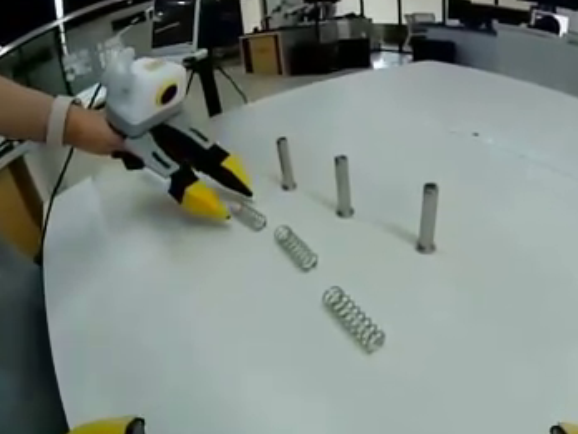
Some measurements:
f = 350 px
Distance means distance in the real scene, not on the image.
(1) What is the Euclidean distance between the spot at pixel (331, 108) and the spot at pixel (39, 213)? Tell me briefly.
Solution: Roughly 84.3 in.
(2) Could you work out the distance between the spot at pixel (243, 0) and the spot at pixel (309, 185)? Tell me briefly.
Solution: That's roughly 245.2 in.
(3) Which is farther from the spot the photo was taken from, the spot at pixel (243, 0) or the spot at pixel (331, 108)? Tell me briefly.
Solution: The spot at pixel (243, 0), I'd say.
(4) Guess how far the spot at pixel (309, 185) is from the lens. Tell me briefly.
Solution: The camera is 15.5 in from the spot at pixel (309, 185).
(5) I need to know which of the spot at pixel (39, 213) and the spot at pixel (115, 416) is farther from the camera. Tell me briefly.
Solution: The spot at pixel (39, 213) is further away.
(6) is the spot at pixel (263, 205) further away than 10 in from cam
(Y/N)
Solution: Y
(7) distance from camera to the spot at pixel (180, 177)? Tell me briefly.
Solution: Maybe 13.0 in.
